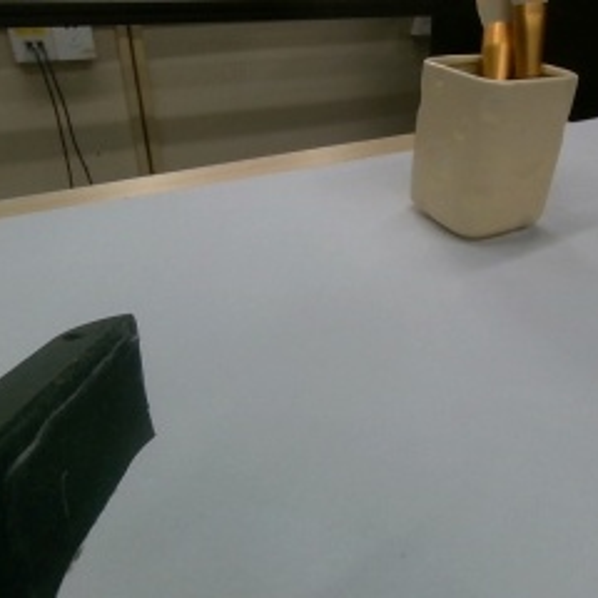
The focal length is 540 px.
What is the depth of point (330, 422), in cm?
23.7
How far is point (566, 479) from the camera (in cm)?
21.6
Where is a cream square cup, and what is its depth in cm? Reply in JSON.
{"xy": [492, 148], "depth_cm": 34.0}
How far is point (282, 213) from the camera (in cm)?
40.7
